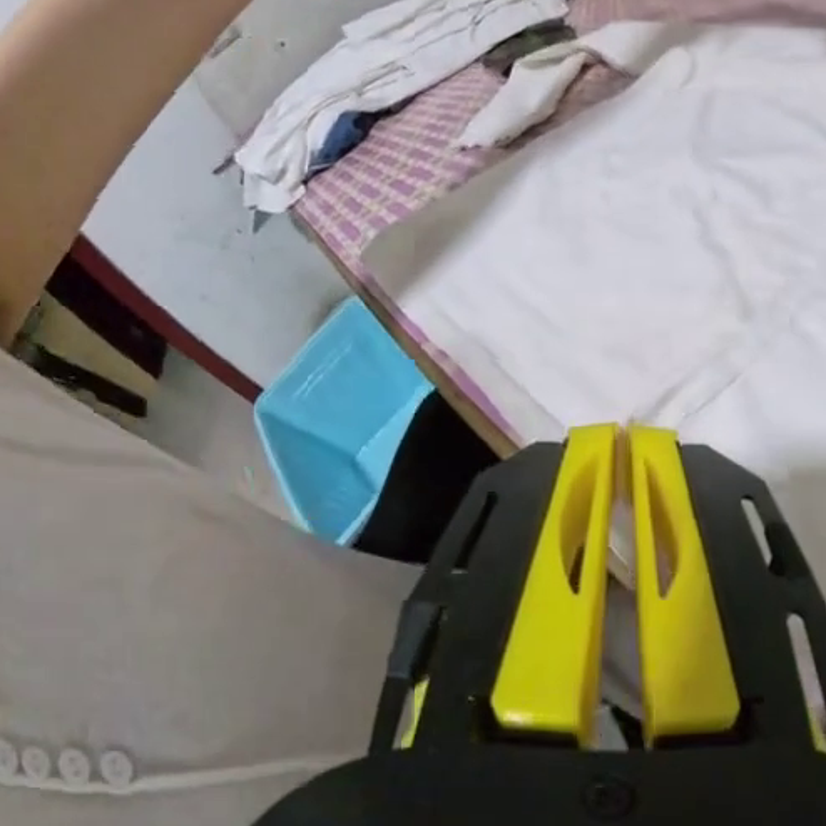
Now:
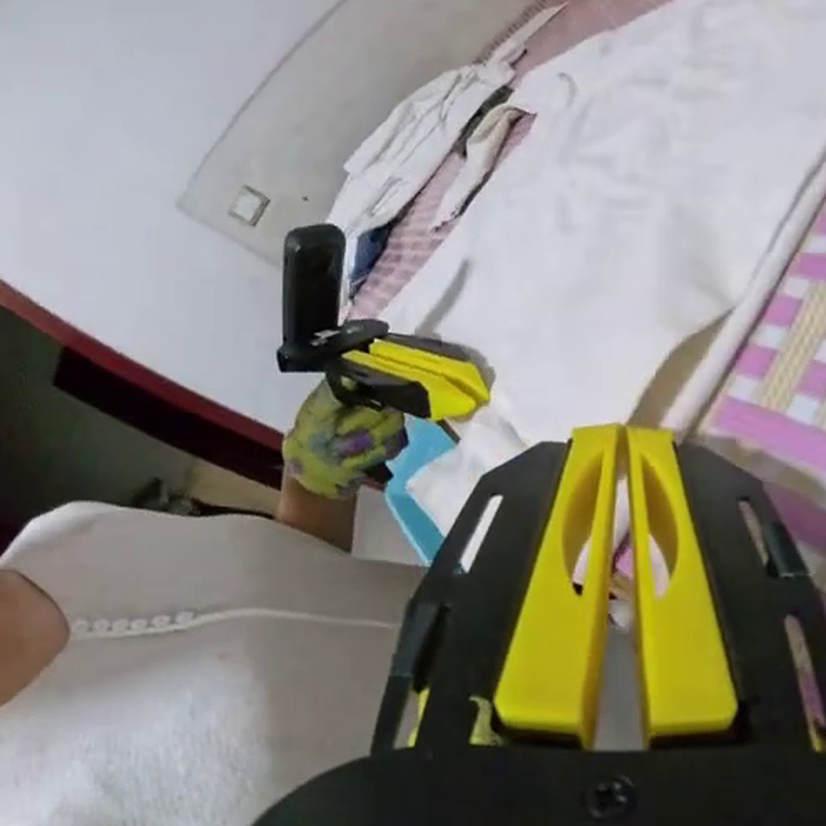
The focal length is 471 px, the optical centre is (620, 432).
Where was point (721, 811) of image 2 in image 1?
on the gripper
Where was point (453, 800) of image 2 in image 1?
on the gripper
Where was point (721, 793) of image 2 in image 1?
on the gripper
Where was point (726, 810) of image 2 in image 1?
on the gripper
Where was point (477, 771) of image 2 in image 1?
on the gripper
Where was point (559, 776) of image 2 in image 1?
on the gripper
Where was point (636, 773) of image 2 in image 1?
on the gripper
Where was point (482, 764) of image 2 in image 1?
on the gripper
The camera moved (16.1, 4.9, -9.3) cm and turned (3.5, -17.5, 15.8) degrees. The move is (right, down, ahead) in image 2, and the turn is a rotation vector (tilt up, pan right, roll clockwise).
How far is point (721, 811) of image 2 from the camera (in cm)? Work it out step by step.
In image 1: it moves with the camera, so can't triangulate
Estimated depth ≈ 4.2 cm
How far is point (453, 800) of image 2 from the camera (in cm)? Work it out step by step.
In image 1: it moves with the camera, so can't triangulate
Estimated depth ≈ 4.2 cm
